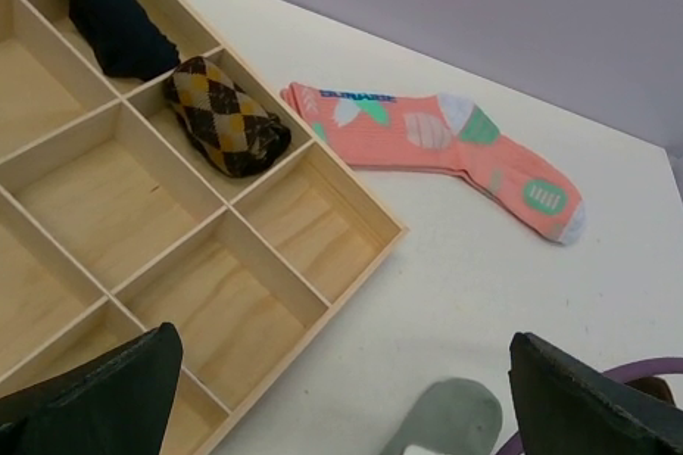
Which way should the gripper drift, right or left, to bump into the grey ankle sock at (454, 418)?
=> right
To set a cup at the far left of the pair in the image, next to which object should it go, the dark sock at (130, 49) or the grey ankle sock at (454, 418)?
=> the dark sock
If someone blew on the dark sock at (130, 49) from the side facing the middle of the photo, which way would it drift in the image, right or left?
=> left
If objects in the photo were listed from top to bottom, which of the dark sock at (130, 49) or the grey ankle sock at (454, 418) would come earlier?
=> the dark sock
